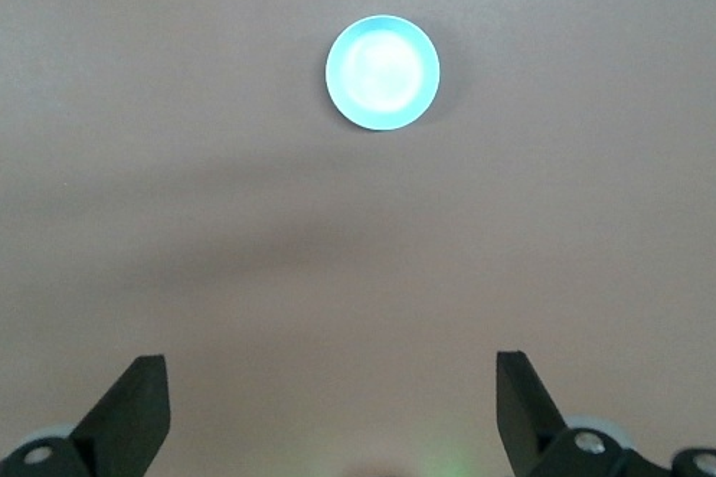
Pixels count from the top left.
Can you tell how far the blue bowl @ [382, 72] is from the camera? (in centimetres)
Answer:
62.2 centimetres
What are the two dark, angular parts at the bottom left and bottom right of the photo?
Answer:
They are the fingers of the gripper.
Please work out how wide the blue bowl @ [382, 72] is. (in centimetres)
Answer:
12.5 centimetres
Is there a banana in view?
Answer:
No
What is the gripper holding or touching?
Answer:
Nothing
